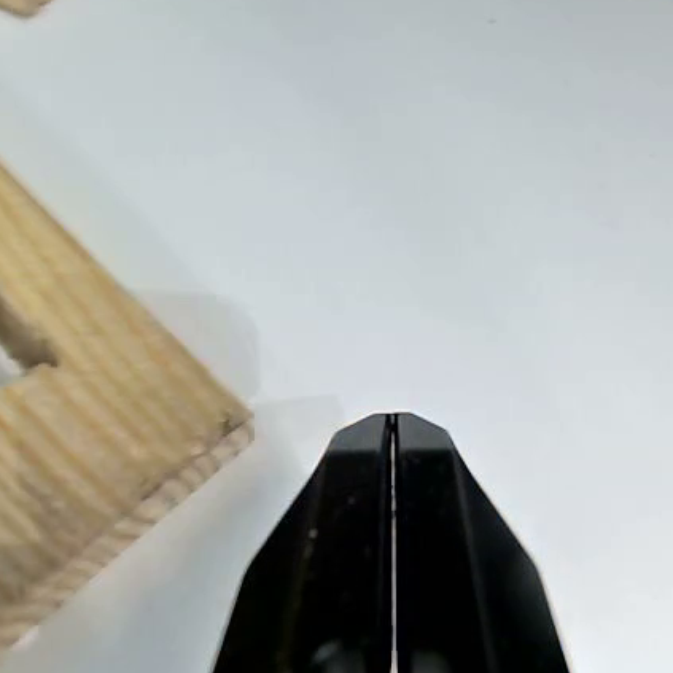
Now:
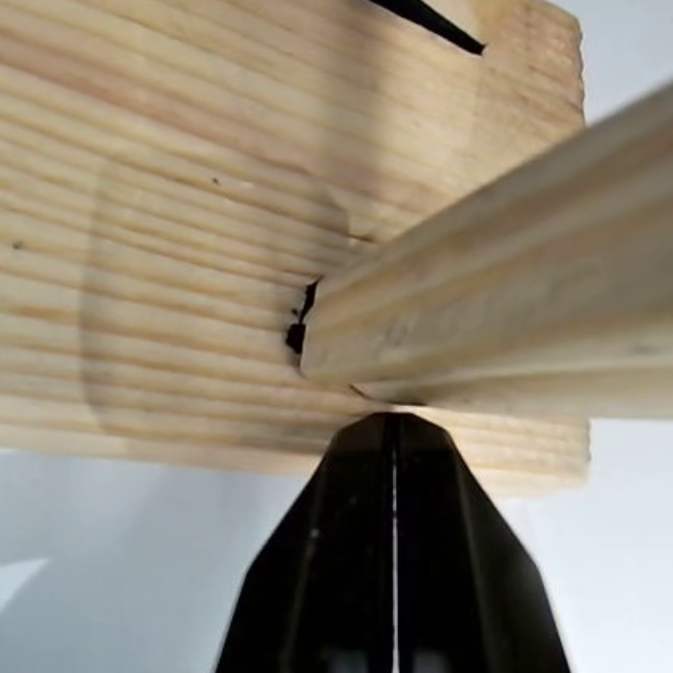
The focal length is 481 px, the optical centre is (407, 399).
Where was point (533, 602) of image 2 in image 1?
on the gripper
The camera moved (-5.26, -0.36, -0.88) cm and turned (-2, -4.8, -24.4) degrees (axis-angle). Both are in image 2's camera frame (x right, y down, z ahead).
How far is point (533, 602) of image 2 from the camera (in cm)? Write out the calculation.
In image 1: it moves with the camera, so can't triangulate
Depth ≈ 5.9 cm
